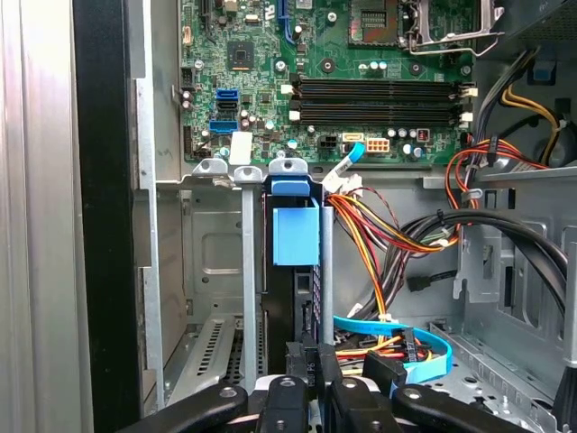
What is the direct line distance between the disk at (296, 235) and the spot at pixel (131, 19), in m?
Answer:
0.111m
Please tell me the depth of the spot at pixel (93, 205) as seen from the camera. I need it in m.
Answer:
0.140m
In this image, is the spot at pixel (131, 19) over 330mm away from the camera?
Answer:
no
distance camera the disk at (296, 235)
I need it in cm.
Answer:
16.3cm
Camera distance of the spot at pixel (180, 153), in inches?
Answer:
11.7in
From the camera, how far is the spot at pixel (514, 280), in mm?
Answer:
321mm
